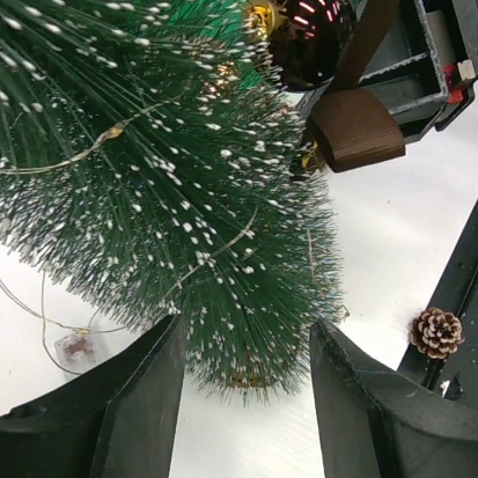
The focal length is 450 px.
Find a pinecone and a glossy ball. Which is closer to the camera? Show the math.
Pinecone: pixel (438, 339), depth ≈ 36.4 cm
Glossy ball: pixel (309, 30), depth ≈ 14.2 cm
Compare the depths: 14.2 < 36.4
Answer: glossy ball
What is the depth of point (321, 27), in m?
0.142
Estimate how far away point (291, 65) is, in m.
0.147
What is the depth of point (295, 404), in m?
0.355
